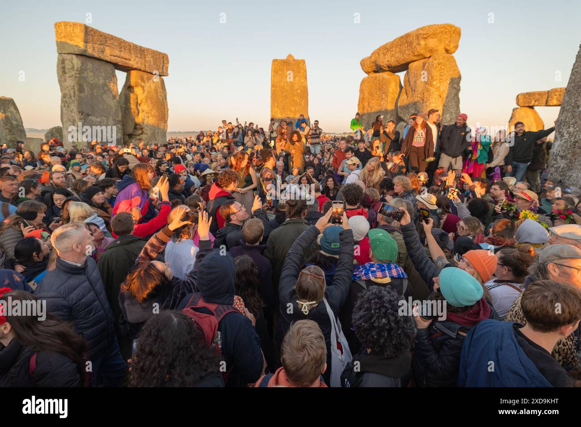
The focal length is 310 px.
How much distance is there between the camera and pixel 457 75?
508 inches

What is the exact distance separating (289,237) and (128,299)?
1.74 metres

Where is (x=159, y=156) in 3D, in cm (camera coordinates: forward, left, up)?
(1070, 447, 193)

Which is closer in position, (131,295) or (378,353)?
(378,353)

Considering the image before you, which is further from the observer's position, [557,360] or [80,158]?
[80,158]

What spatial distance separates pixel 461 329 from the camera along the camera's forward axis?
76.6 inches

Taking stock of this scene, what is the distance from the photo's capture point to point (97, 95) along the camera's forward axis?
16.0 metres

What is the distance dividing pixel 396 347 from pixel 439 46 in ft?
47.1

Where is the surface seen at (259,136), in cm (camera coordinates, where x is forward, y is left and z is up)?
(1605, 156, 396)

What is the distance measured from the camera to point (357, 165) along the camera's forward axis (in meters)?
7.77

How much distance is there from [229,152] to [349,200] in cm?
1076

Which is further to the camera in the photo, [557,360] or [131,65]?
[131,65]

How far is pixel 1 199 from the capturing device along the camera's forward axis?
474cm

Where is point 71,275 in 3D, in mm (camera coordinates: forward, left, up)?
(2488, 1736, -494)

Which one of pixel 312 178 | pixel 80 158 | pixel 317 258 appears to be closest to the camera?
pixel 317 258

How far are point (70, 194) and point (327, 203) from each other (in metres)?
4.09

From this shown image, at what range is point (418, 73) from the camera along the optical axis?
13438mm

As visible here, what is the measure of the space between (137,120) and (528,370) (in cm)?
2054

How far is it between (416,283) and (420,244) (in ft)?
1.53

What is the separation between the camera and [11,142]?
57.8 ft

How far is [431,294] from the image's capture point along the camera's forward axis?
2.56 meters

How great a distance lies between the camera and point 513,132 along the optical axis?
7.99 meters

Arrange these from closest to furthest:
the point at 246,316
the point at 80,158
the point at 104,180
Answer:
the point at 246,316 → the point at 104,180 → the point at 80,158
